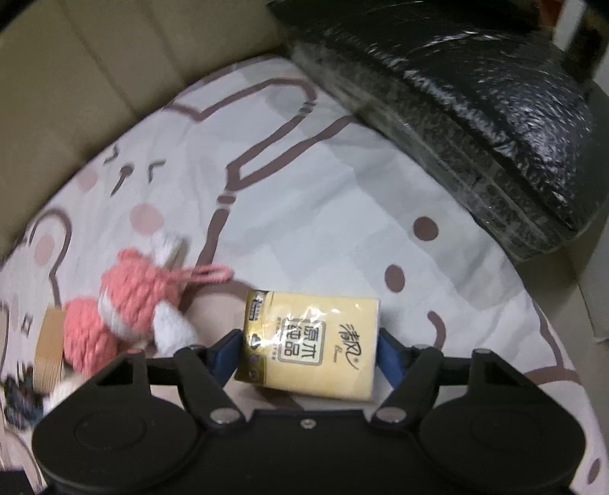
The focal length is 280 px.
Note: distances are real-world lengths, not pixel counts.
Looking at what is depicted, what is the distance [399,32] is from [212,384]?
254mm

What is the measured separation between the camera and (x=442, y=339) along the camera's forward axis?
0.16 metres

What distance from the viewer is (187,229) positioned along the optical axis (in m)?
0.21

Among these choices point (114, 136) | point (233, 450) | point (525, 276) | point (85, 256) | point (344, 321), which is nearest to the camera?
point (233, 450)

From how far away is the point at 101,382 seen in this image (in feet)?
0.20

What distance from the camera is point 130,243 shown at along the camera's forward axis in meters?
0.21

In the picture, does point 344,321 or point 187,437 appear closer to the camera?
point 187,437

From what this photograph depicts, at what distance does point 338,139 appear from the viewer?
0.731 feet

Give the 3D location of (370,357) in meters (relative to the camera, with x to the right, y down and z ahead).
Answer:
(0.028, 0.042, 0.123)

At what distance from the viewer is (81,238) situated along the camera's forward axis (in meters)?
0.22

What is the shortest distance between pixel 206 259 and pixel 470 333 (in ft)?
0.61

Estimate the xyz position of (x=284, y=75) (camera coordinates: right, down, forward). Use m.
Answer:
(-0.028, -0.209, 0.264)

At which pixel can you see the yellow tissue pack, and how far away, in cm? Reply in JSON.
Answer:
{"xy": [312, 343], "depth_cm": 12.9}

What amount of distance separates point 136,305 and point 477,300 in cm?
21.5

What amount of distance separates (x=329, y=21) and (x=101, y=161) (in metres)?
0.29

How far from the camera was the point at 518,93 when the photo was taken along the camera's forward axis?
12.7 centimetres

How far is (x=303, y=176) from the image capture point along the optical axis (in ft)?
0.69

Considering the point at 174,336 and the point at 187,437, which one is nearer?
the point at 187,437
